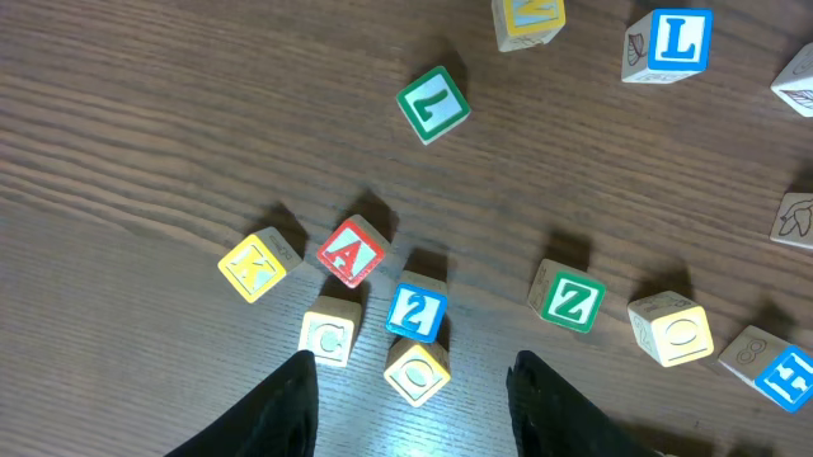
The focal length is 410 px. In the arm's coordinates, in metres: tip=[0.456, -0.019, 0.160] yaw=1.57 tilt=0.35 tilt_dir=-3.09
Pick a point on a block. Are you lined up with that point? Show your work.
Block: at (263, 259)
Where the gripper would land: (413, 254)
Offset right in the image ≈ -0.084 m
Offset up in the image ≈ 0.001 m
Image right, in the arm's axes = (cos(yaw), sin(yaw)) = (cos(1.57), sin(1.57)) = (0.001, 1.000)
Image up, in the arm's axes = (-sin(yaw), cos(yaw)) = (-1.000, 0.001)
Move = offset right × image right + offset up × image up = -0.084 × (0.001, 1.000) + 0.001 × (-1.000, 0.001) = (-0.001, -0.084) m
Target = tip + move = (0.456, -0.019) + (-0.001, -0.084) = (0.455, -0.103) m
Distance to move = √((-0.001)² + (-0.084)²) = 0.084 m
Lined up (within 0.02 m)? 0.084 ≥ 0.02, so no
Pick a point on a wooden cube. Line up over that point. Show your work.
Wooden cube: at (667, 317)
Where the gripper would land: (413, 254)
Offset right in the image ≈ 0.142 m
Offset up in the image ≈ -0.029 m
Image right, in the arm's axes = (cos(yaw), sin(yaw)) = (cos(1.57), sin(1.57)) = (0.001, 1.000)
Image up, in the arm's axes = (-sin(yaw), cos(yaw)) = (-1.000, 0.001)
Move = offset right × image right + offset up × image up = 0.142 × (0.001, 1.000) + (-0.029) × (-1.000, 0.001) = (0.029, 0.142) m
Target = tip + move = (0.456, -0.019) + (0.029, 0.142) = (0.485, 0.123) m
Distance to move = √(0.029² + 0.142²) = 0.145 m
Lined up before the move (within 0.02 m)? 0.145 ≥ 0.02, so no
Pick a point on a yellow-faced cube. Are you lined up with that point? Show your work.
Yellow-faced cube: at (416, 372)
Where the gripper would land: (413, 254)
Offset right in the image ≈ 0.002 m
Offset up in the image ≈ -0.064 m
Image right, in the arm's axes = (cos(yaw), sin(yaw)) = (cos(1.57), sin(1.57)) = (0.001, 1.000)
Image up, in the arm's axes = (-sin(yaw), cos(yaw)) = (-1.000, 0.001)
Move = offset right × image right + offset up × image up = 0.002 × (0.001, 1.000) + (-0.064) × (-1.000, 0.001) = (0.064, 0.002) m
Target = tip + move = (0.456, -0.019) + (0.064, 0.002) = (0.520, -0.017) m
Distance to move = √(0.064² + 0.002²) = 0.064 m
Lined up (within 0.02 m)? 0.064 ≥ 0.02, so no
